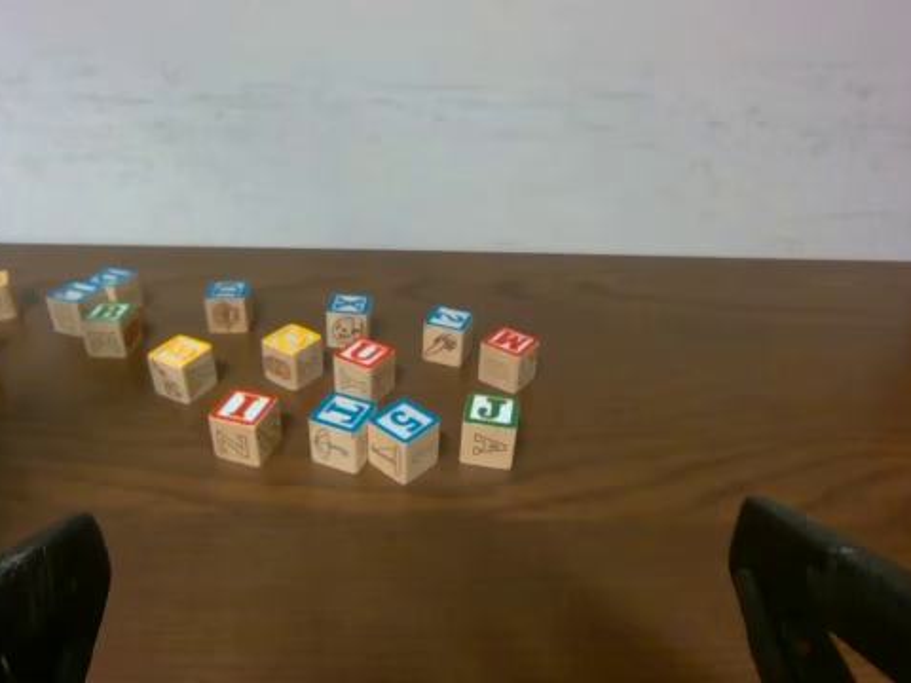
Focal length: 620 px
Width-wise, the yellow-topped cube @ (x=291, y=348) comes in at 3.9 centimetres.
